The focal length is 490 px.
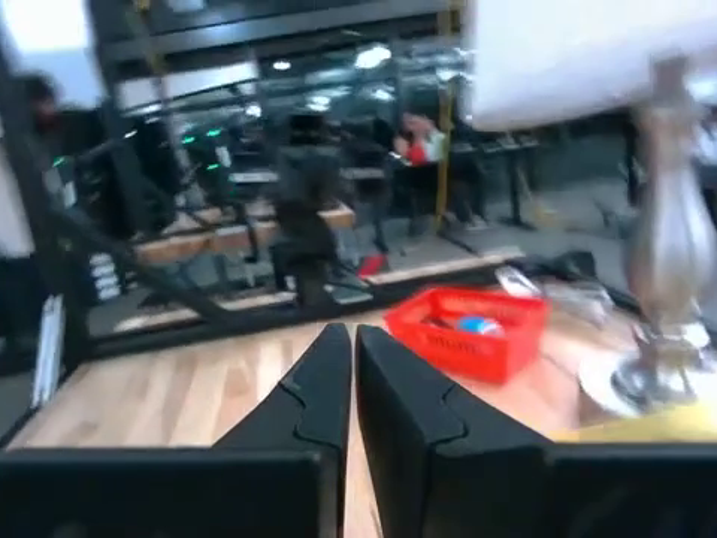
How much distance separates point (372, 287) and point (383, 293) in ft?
0.12

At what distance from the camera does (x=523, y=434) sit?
0.06m

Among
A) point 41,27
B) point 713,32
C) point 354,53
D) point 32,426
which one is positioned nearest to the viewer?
point 713,32

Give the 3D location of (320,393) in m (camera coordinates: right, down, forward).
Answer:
(-0.006, 0.018, 0.071)

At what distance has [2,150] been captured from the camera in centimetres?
60.6

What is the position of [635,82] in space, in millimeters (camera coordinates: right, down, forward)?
(171, -115, 317)

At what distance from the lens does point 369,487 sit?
369 mm

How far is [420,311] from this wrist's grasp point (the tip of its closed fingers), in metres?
0.50

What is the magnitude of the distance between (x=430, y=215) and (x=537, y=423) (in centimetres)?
434.9

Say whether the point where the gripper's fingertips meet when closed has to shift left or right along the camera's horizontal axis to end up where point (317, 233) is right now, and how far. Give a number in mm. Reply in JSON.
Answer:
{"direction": "left", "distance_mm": 61}

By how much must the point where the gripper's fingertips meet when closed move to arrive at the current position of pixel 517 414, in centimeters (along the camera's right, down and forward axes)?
(13.9, 10.9, 33.1)

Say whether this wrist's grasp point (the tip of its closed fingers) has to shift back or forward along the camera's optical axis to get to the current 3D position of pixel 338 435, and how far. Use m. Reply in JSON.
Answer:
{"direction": "back", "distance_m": 0.049}

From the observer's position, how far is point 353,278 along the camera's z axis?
2.558 ft

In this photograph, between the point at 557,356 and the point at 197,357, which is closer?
the point at 557,356

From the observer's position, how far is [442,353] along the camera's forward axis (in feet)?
1.70

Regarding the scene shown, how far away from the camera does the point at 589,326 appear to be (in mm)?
596

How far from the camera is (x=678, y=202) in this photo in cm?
35.1

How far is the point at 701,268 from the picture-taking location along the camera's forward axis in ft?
1.15

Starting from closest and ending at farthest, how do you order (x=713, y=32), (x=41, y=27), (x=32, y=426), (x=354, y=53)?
(x=713, y=32) → (x=32, y=426) → (x=41, y=27) → (x=354, y=53)

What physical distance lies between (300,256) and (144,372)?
10.67 inches

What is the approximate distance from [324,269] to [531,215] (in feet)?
13.69

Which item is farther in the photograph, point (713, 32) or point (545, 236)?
point (545, 236)

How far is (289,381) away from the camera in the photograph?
75 mm

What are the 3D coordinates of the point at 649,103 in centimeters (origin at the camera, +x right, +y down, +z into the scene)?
(19.2, -11.0, 34.0)

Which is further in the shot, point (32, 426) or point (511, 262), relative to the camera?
point (511, 262)

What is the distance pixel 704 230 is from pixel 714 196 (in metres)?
3.33

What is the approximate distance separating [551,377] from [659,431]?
17.9 cm
